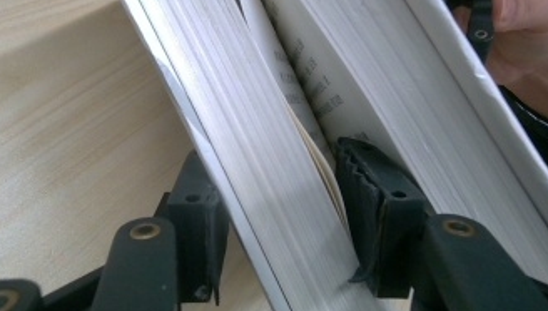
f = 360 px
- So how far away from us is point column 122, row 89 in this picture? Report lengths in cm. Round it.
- Roughly 19 cm.
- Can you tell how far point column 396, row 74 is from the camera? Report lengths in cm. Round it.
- Roughly 9 cm.
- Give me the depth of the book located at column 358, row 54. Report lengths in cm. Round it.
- Roughly 10 cm.
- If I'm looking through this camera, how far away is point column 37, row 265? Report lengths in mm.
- Roughly 137 mm.
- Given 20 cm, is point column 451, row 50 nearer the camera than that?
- Yes.
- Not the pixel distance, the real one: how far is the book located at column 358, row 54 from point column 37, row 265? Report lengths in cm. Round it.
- Roughly 14 cm.
